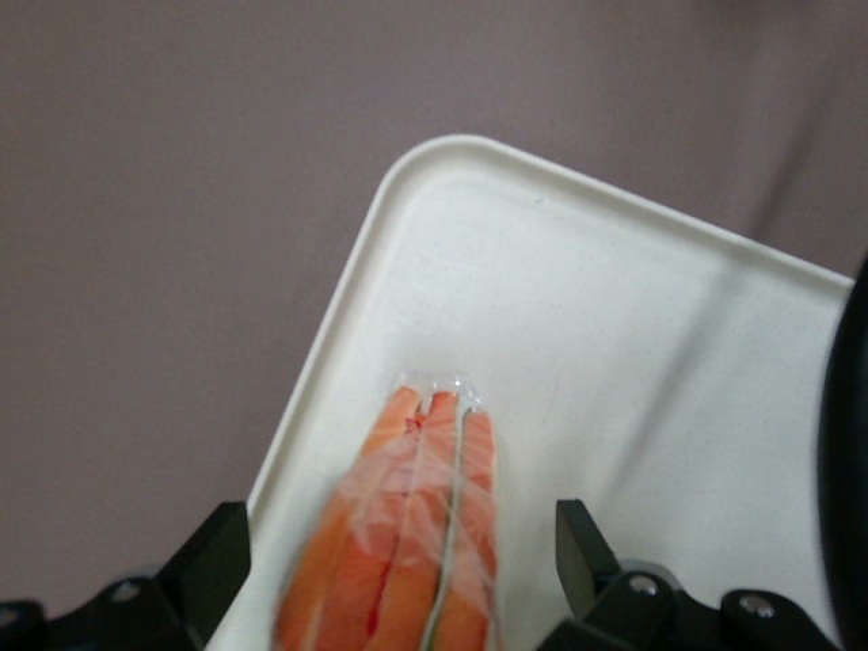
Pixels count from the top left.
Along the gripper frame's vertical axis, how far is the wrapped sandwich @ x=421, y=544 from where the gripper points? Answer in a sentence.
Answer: In the end effector frame, the vertical misalignment between the approach axis and the wrapped sandwich @ x=421, y=544 is 0.7 cm down.
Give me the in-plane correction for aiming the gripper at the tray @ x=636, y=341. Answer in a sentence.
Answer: For the TCP to aim directly at the tray @ x=636, y=341, the required in-plane correction is 8.5 cm to the right and 4.1 cm up.
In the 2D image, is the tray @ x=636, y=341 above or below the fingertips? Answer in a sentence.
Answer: The tray @ x=636, y=341 appears above the fingertips in the 2D image.
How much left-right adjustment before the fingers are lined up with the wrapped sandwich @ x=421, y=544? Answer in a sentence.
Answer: With respect to the gripper tips, the lateral displacement of the wrapped sandwich @ x=421, y=544 is 0.4 cm to the right.
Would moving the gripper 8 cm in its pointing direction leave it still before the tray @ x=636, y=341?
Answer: No.
